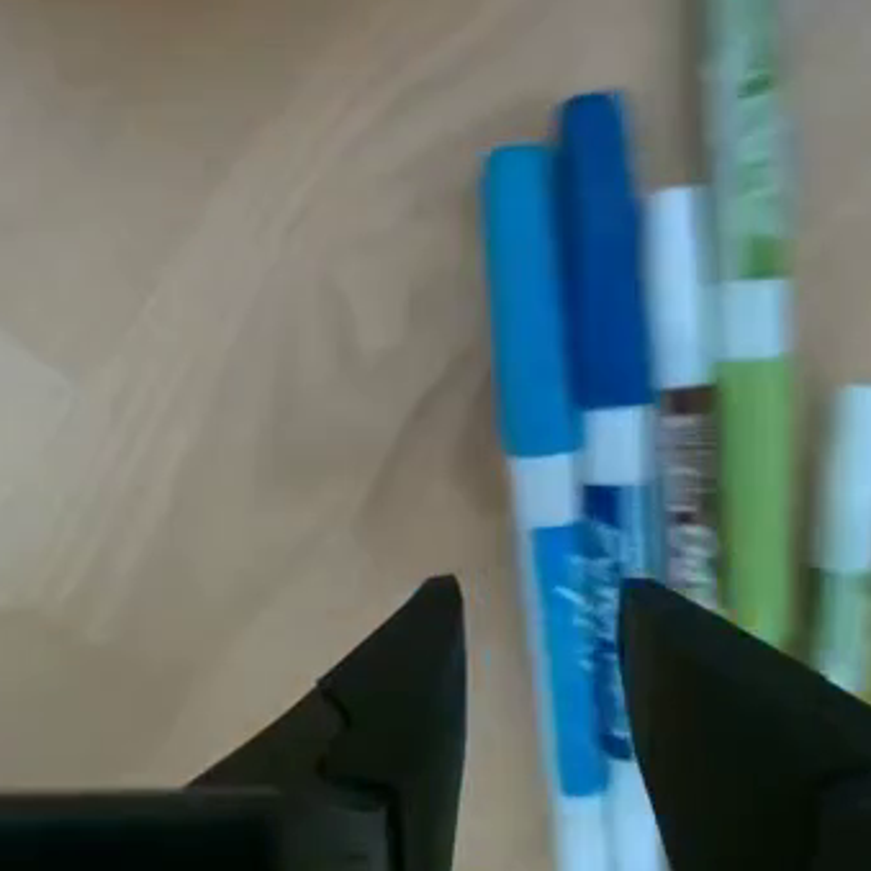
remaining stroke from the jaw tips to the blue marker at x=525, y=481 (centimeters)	3.8
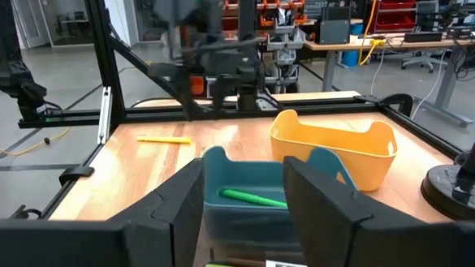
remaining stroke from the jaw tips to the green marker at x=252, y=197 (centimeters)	25.3
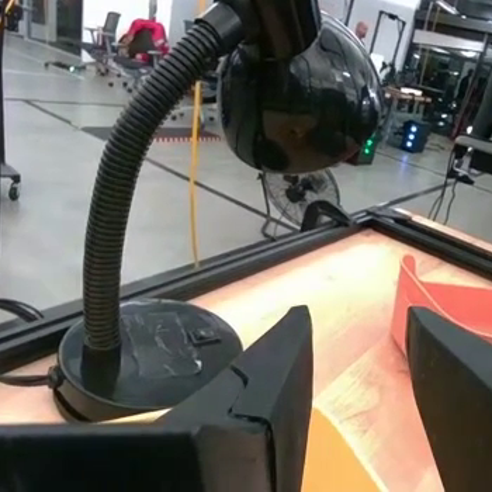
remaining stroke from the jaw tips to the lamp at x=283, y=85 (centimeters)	22.6
